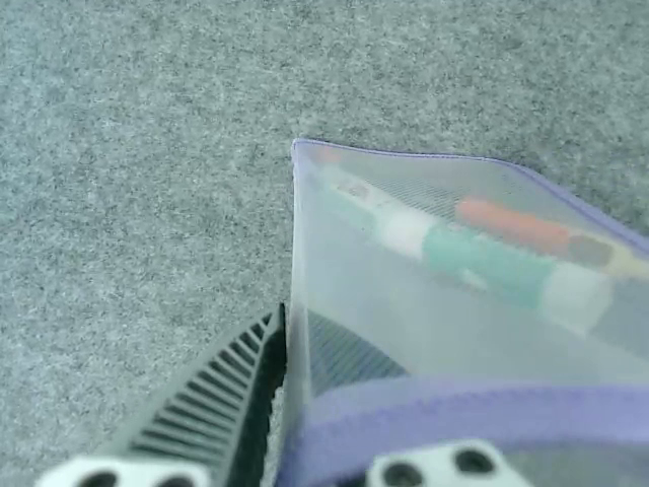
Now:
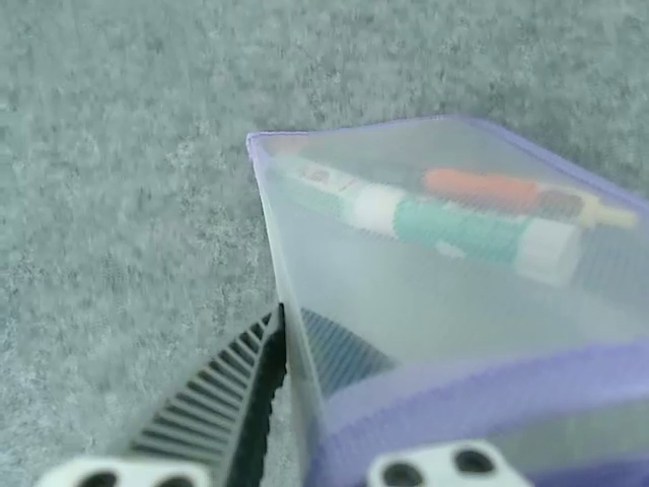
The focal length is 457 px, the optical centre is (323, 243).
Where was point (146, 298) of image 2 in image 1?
[236, 249]
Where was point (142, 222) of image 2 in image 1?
[250, 176]
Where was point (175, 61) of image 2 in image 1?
[319, 30]
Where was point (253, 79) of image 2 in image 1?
[389, 68]
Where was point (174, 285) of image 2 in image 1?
[266, 244]
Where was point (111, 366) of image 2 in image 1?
[188, 303]
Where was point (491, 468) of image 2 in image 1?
on the gripper
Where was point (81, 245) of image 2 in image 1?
[187, 181]
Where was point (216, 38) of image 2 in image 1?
[364, 18]
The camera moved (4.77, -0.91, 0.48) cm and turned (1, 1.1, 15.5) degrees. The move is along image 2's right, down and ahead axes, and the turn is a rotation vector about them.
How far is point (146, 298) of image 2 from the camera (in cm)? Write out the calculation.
Match in image 1: (236, 249)
Lens distortion: small
With the camera's turn undone = (236, 249) rotated by (-1, -1.1, -15.5) degrees = (233, 281)
Disparity in x = 233 - 146 = 87 px
Pixels from centre = 233 - 323 = -90 px
Depth = (focal length * move right - pixels from centre * move ahead) / disparity = (457 * 4.77 - (-90) * 0.48) / 87 = (2179.89 - (-43.2)) / 87 = 2223.09 / 87 = 25.6 cm
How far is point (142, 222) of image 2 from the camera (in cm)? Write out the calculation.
Match in image 1: (250, 176)
Lens distortion: small
With the camera's turn undone = (250, 176) rotated by (-1, -1.1, -15.5) degrees = (227, 207)
Disparity in x = 227 - 142 = 85 px
Pixels from centre = 227 - 323 = -96 px
Depth = (focal length * move right - pixels from centre * move ahead) / disparity = (457 * 4.77 - (-96) * 0.48) / 85 = (2179.89 - (-46.08)) / 85 = 2225.97 / 85 = 26.2 cm
